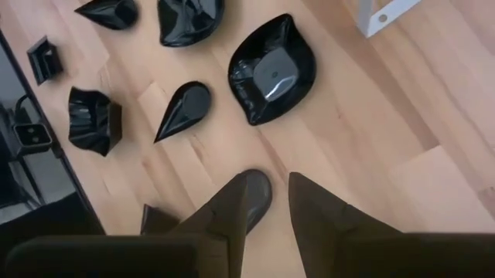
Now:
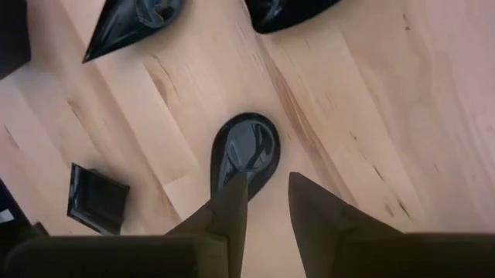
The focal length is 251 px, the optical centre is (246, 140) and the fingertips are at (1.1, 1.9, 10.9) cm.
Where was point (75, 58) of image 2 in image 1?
[149, 140]
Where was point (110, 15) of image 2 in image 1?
[171, 114]
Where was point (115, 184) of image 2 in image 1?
[171, 218]
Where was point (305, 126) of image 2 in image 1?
[287, 175]
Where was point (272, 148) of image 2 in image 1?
[267, 190]
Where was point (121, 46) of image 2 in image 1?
[177, 131]
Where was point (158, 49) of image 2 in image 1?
[197, 131]
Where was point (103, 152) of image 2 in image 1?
[163, 196]
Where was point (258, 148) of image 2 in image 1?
[259, 190]
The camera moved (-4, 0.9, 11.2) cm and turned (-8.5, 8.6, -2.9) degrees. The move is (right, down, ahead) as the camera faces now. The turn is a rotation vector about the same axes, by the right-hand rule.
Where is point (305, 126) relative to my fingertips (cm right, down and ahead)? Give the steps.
In image 1: (287, 175)
Lens distortion: small
Without the rotation = (287, 175) rotated by (8.5, -8.6, 2.9) degrees = (248, 138)
Parallax in x = 248 − 305 = -57 px
Pixels from centre = 248 − 246 = 2 px
Depth = (focal length × move right − pixels from centre × move ahead) / parallax = (251 × (-4) − 2 × 11.2) / (-57) = (-1004 − 22.4) / (-57) = -1026.4 / (-57) = 18.0 cm
Right of the camera = (x − centre x) × depth / focal length = (305 − 246) × 18.0 / 251 = 4.2 cm
Down from the camera = (y − centre y) × depth / focal length = (126 − 140) × 18.0 / 251 = -1.0 cm
From the fingertips = (right, down, depth) − fingertips = (4.2, -1.0, 18.0) − (1.1, 1.9, 10.9) = (3.1, -2.9, 7.1) cm
Between the fingers? no
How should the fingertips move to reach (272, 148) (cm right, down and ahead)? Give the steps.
In image 1: (267, 190)
Lens distortion: small
Without the rotation = (267, 190) rotated by (8.5, -8.6, 2.9) degrees = (228, 152)
Parallax in x = 228 − 272 = -44 px
Pixels from centre = 228 − 246 = -18 px
Depth = (focal length × move right − pixels from centre × move ahead) / parallax = (251 × (-4) − (-18) × 11.2) / (-44) = (-1004 − (-201.6)) / (-44) = -802.4 / (-44) = 18.2 cm
Right of the camera = (x − centre x) × depth / focal length = (272 − 246) × 18.2 / 251 = 1.9 cm
Down from the camera = (y − centre y) × depth / focal length = (148 − 140) × 18.2 / 251 = 0.6 cm
From the fingertips = (right, down, depth) − fingertips = (1.9, 0.6, 18.2) − (1.1, 1.9, 10.9) = (0.8, -1.3, 7.3) cm
Between the fingers? no
